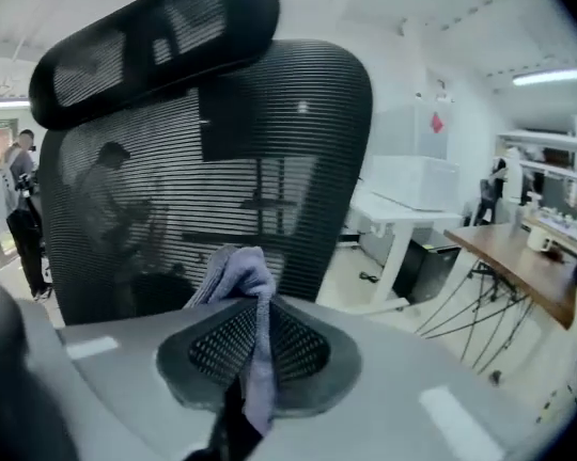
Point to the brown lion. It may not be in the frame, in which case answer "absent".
absent
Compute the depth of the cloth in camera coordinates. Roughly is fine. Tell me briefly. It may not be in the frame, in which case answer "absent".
About 10 cm from the camera.
